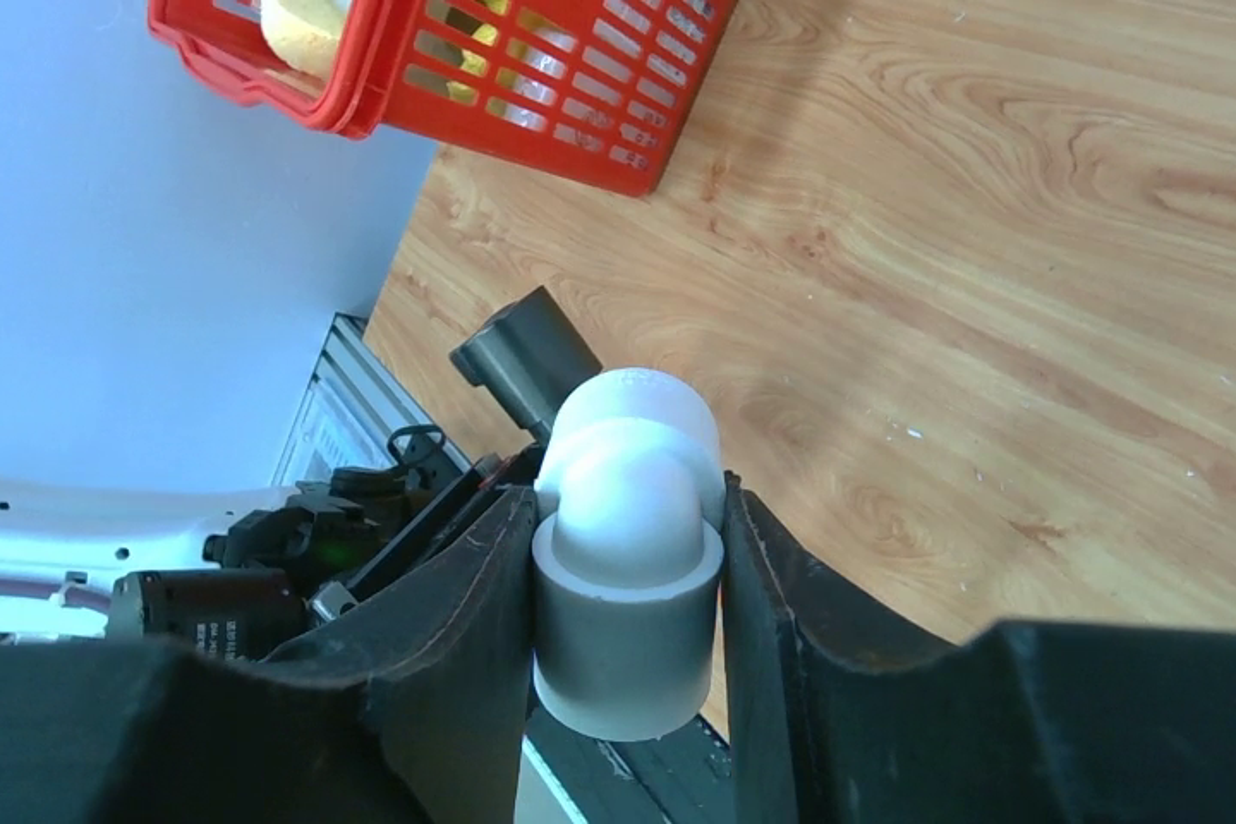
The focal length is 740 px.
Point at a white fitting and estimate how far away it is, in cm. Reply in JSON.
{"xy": [632, 488], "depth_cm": 12.3}
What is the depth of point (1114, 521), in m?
0.32
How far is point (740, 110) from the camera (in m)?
0.47
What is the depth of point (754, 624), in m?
0.09
